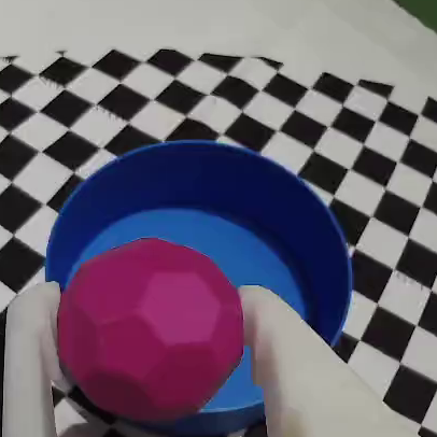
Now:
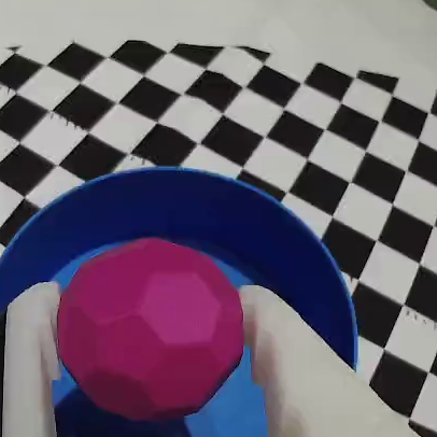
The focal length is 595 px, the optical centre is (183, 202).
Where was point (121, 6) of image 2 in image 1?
[154, 20]
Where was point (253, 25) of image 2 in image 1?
[268, 39]
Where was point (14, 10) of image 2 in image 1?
[60, 19]
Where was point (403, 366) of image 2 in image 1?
[394, 319]
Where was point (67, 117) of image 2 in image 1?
[109, 110]
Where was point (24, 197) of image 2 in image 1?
[73, 173]
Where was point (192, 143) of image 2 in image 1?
[216, 133]
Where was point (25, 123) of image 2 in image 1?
[72, 113]
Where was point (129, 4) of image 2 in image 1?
[161, 19]
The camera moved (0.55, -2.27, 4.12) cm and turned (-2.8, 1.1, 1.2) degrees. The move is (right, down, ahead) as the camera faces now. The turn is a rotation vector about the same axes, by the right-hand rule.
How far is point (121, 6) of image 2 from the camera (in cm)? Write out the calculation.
Same point in image 1: (154, 20)
Lens distortion: too large to triangulate
Estimated depth ~ 28.6 cm
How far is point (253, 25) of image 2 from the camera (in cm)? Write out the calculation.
Same point in image 1: (268, 39)
Lens distortion: too large to triangulate
Estimated depth ~ 28.5 cm
